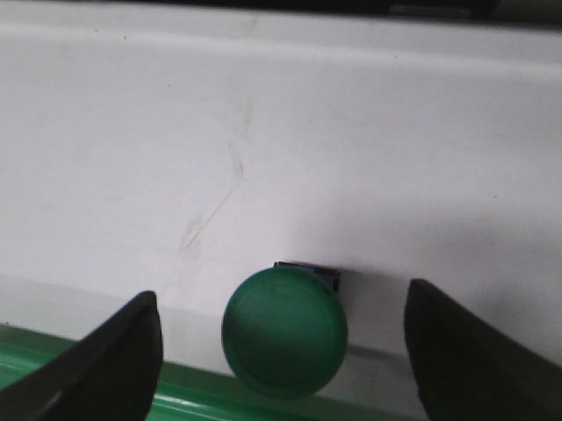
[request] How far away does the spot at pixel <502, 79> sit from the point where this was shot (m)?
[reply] About 0.209 m.
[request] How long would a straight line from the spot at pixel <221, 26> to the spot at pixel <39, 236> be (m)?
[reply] About 0.148 m.
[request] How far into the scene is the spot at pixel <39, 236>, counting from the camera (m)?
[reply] About 0.230 m.
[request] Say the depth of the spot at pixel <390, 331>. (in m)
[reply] About 0.197 m.
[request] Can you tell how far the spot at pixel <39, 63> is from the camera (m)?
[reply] About 0.248 m.
